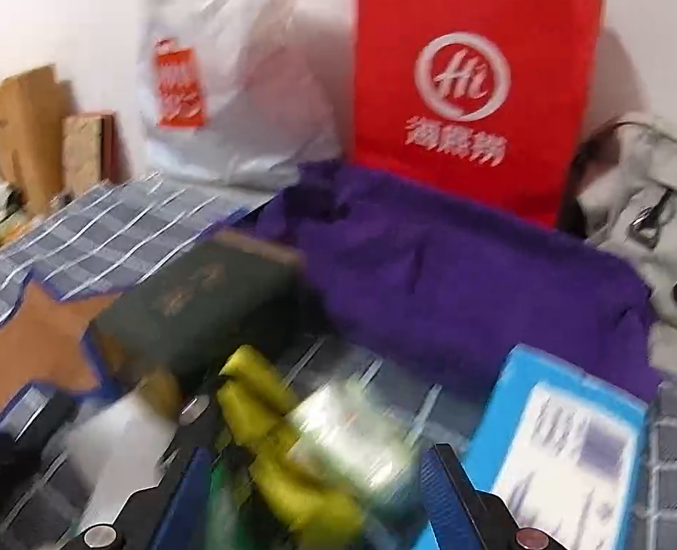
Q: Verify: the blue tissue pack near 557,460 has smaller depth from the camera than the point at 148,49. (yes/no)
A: Yes.
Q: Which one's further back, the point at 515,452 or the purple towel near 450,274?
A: The purple towel near 450,274.
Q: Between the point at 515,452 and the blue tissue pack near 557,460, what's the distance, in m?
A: 0.021 meters.
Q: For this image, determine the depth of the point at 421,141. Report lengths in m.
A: 0.426 meters.
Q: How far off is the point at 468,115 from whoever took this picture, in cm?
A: 38.8 centimeters.
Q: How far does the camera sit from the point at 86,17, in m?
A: 0.663 meters.
